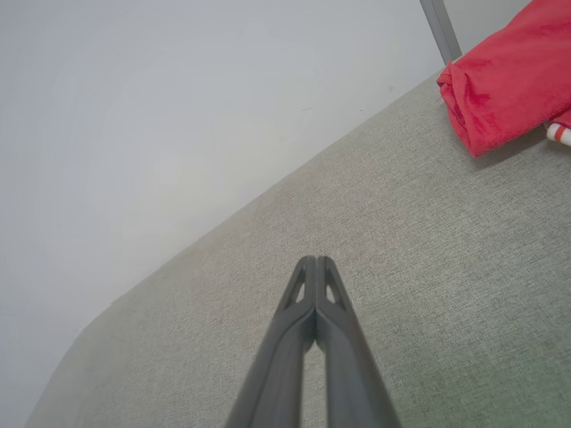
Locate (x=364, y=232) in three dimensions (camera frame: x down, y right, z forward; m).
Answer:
(0.014, 0.063, 0.228)

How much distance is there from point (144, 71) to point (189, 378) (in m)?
0.483

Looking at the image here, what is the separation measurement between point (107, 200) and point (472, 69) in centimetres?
65.8

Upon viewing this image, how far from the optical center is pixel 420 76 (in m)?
0.521

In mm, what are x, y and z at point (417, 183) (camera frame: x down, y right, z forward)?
(-24, 104, 225)

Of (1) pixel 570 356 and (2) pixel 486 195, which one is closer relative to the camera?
(1) pixel 570 356

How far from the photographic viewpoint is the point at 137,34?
1.567 feet

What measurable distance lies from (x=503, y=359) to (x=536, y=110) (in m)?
0.144

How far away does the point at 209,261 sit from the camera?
387 millimetres

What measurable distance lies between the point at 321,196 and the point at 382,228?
0.324 ft

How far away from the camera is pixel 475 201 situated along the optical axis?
0.182m

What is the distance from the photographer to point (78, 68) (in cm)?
49.5

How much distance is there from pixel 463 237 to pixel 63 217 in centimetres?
71.7

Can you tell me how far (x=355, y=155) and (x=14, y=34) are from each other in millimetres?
523

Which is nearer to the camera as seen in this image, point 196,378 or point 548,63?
point 548,63

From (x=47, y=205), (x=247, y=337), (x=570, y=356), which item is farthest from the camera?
(x=47, y=205)

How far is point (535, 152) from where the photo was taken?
0.176 m

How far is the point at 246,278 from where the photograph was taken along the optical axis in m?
0.294

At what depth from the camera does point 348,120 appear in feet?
1.868

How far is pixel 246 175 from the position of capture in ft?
2.048

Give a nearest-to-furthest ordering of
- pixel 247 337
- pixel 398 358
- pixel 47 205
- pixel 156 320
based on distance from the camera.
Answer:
pixel 398 358
pixel 247 337
pixel 156 320
pixel 47 205

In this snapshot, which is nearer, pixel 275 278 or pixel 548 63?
pixel 548 63

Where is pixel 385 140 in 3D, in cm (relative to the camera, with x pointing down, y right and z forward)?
(-7.7, 10.4, 30.1)
